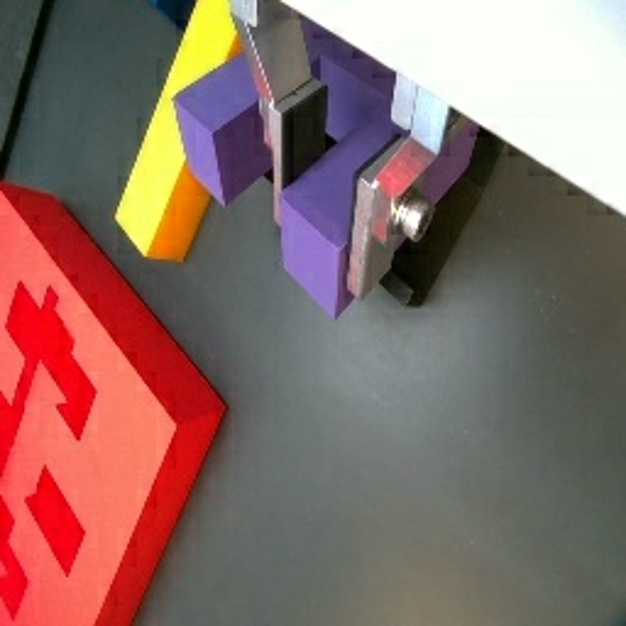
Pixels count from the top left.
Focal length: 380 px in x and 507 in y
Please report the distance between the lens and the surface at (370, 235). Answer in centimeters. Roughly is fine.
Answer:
13
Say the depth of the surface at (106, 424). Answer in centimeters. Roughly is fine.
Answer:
25
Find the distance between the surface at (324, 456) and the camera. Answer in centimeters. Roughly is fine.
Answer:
25
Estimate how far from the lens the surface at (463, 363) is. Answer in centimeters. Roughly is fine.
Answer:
21
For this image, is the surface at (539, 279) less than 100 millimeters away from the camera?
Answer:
Nope.
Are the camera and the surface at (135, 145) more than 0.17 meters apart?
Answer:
Yep.
